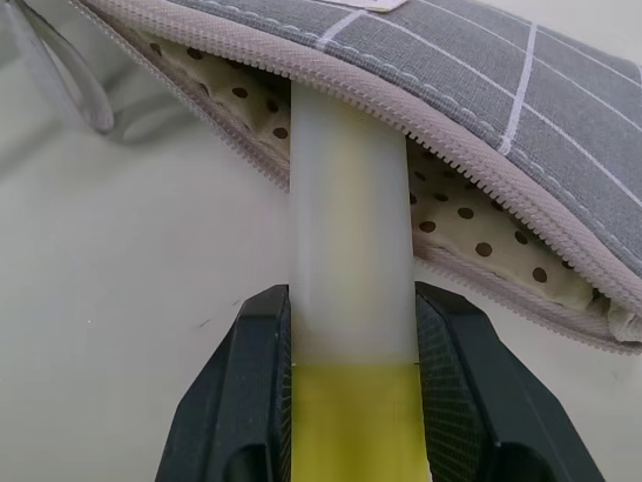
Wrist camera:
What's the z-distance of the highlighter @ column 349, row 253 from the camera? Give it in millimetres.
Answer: Close to 91 mm.
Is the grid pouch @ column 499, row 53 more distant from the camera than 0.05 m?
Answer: yes
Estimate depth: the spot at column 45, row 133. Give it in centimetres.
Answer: That's 14.5 cm.
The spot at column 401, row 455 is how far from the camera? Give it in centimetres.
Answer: Its depth is about 8.2 cm.
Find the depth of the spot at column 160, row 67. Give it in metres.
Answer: Maybe 0.105 m.
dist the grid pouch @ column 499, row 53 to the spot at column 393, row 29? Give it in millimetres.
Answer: That's roughly 30 mm.
